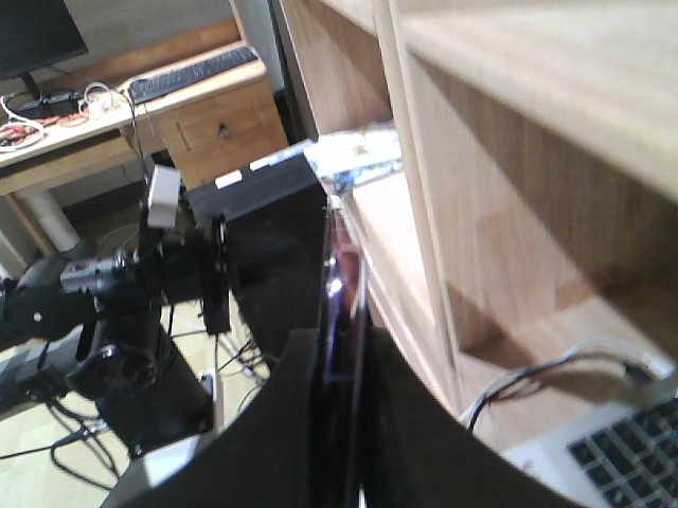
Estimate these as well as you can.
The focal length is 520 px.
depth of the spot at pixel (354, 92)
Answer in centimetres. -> Roughly 98.9 centimetres.
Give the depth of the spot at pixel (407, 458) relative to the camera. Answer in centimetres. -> Roughly 6.9 centimetres.
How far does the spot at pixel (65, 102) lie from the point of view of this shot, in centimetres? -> Close to 176.3 centimetres.
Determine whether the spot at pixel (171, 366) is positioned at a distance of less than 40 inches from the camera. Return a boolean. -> true
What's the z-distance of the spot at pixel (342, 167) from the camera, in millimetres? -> The spot at pixel (342, 167) sits about 895 millimetres away.
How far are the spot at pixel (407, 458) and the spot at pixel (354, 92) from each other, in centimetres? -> My estimate is 96.9 centimetres.
